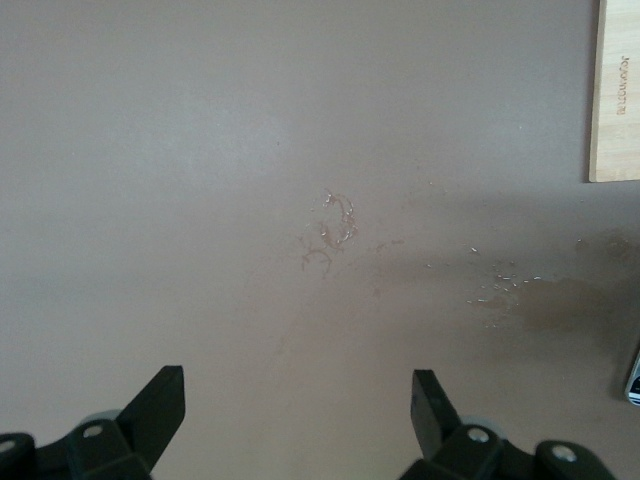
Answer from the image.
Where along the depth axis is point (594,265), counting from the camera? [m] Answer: About 0.545 m.
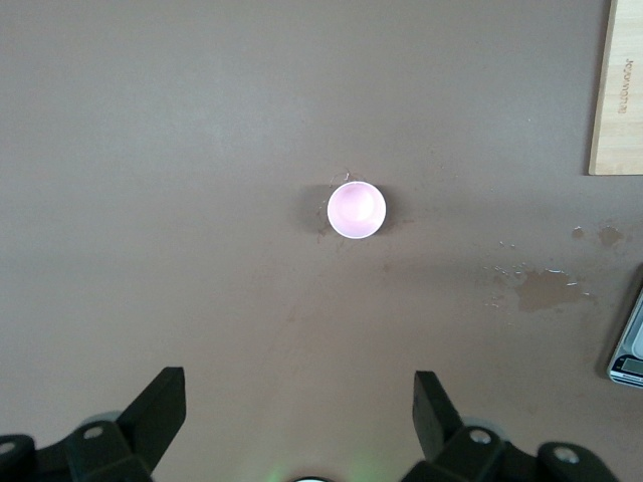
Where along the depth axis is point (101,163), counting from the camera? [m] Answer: About 0.605 m.
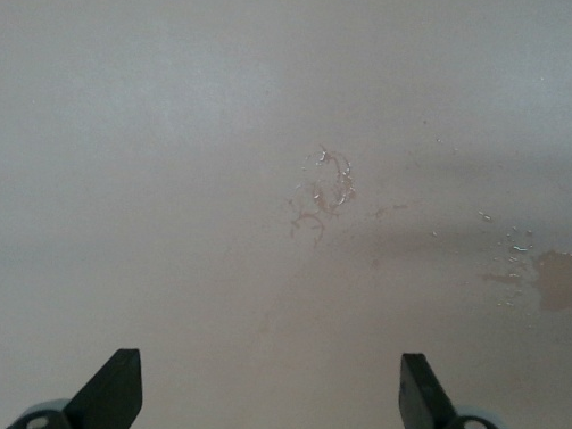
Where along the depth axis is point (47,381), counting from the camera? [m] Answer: About 0.654 m.
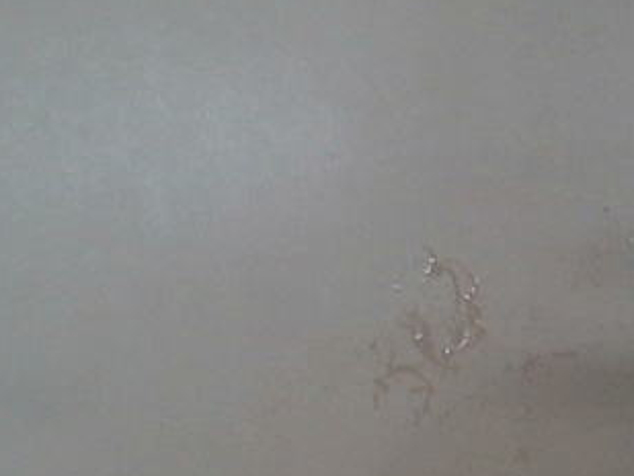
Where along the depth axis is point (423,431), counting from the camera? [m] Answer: About 0.574 m.
